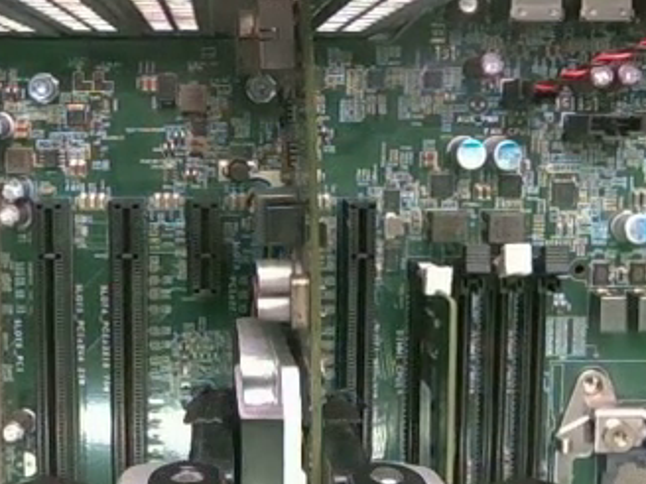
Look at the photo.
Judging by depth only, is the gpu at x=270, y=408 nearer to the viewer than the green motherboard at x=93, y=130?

Yep.

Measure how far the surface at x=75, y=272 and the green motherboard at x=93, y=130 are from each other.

4 cm.

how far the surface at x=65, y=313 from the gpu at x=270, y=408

10 cm.

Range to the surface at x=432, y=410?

22 cm.

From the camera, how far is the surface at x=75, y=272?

21 cm.

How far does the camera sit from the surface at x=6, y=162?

20 cm.

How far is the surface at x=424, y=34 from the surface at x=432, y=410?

10 cm.

